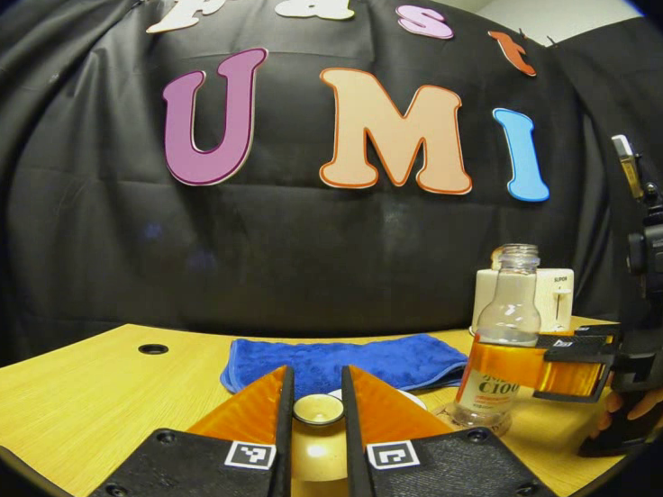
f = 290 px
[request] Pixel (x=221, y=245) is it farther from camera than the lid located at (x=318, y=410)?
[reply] Yes
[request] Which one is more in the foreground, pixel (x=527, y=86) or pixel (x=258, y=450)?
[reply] Pixel (x=258, y=450) is closer.
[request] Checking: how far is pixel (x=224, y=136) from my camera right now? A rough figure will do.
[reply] 0.47 m from the camera.
